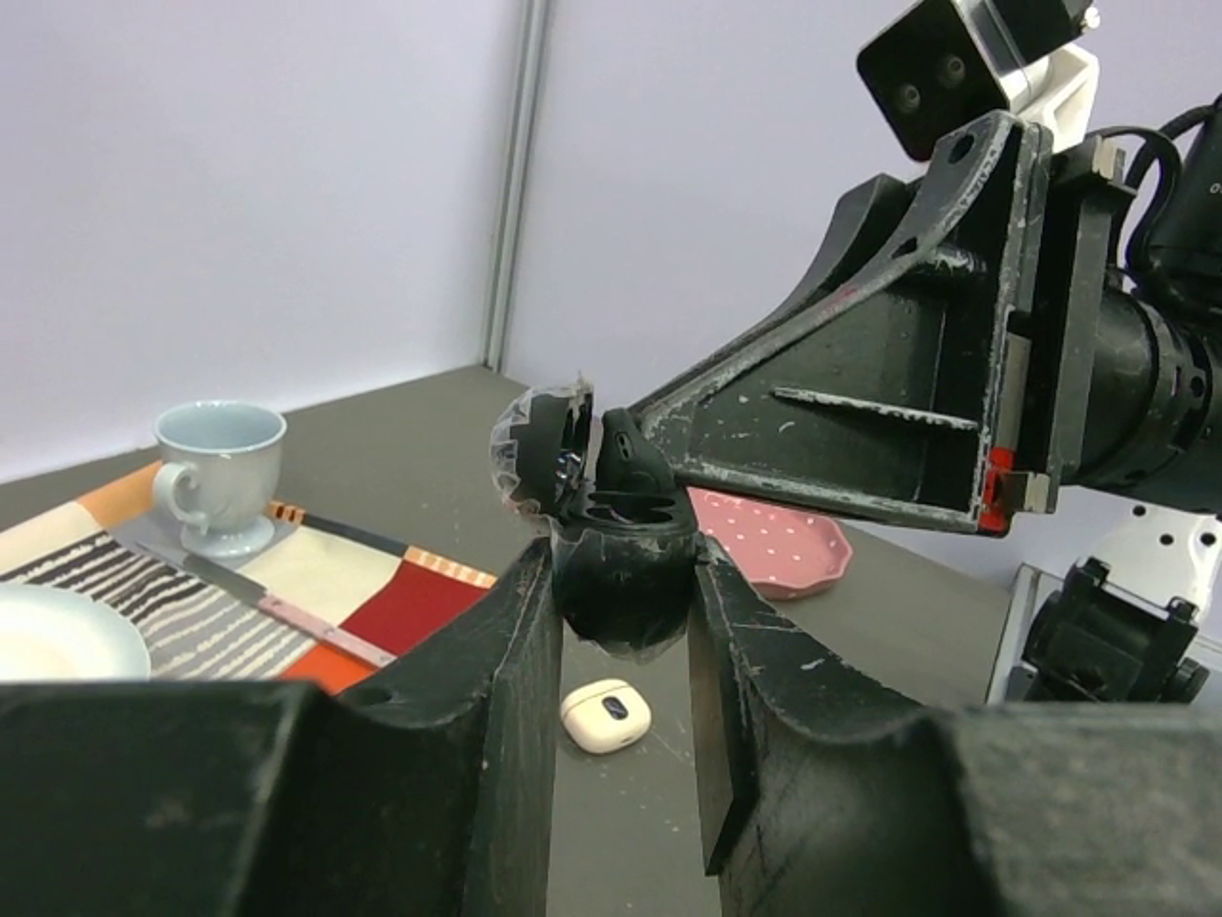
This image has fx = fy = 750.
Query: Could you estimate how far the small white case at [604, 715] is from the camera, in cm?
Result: Looks like 45.2 centimetres.
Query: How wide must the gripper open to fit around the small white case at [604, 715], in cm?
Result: Somewhere near 5.2 centimetres.
